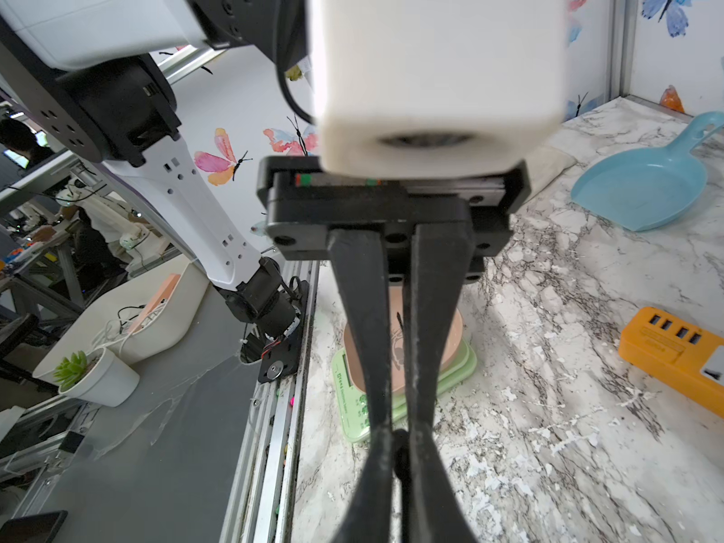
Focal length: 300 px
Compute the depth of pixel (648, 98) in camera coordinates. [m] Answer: 0.541
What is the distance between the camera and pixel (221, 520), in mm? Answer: 393
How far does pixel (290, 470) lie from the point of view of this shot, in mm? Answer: 389
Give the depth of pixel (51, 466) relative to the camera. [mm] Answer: 627
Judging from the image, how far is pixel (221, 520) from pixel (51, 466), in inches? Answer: 18.3
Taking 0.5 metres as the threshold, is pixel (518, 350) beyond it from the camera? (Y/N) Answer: N
